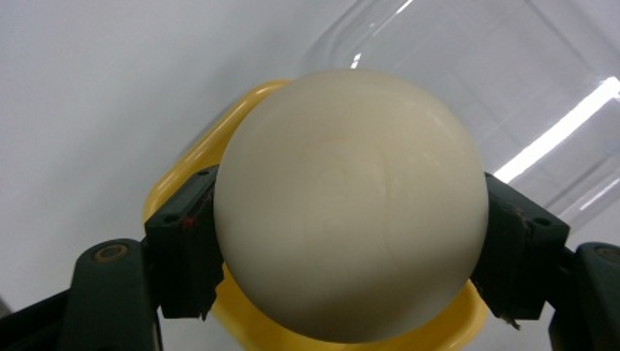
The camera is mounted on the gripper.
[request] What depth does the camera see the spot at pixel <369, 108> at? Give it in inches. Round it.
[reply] 3 inches.
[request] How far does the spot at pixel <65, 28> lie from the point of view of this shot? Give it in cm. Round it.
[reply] Depth: 17 centimeters.
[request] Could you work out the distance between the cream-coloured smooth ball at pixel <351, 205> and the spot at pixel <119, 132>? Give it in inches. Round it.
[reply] Straight line: 6 inches.
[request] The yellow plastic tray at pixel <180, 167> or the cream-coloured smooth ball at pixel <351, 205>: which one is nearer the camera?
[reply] It looks like the cream-coloured smooth ball is nearer.
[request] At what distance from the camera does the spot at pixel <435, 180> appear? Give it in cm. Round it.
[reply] About 7 centimeters.
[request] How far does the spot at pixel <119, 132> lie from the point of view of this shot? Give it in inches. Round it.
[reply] 7 inches.
